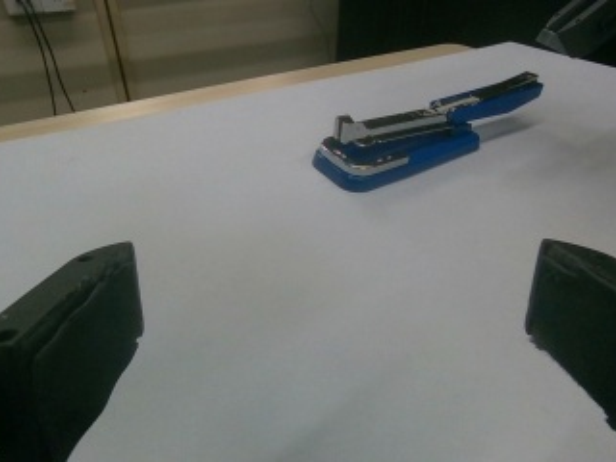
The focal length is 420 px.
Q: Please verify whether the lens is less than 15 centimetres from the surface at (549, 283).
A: Yep.
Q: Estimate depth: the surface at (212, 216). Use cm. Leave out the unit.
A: 25.9
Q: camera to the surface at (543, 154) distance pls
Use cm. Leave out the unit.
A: 33.7
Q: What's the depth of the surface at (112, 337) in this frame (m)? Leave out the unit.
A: 0.077
